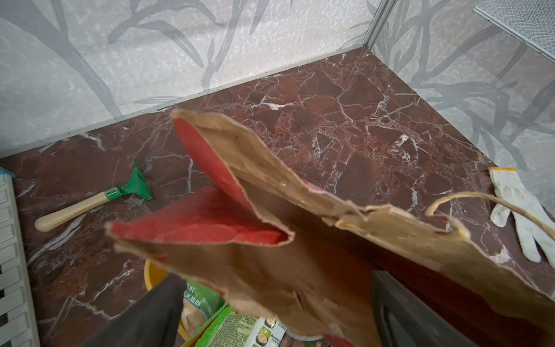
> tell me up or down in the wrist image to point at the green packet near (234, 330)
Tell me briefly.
Down, in its own frame.
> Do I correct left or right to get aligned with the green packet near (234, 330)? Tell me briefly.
Left!
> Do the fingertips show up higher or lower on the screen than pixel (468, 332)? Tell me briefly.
The fingertips are higher in the image.
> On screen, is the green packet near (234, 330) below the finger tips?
Yes.
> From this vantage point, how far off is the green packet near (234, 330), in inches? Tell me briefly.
The camera is 8.0 in from the green packet near (234, 330).
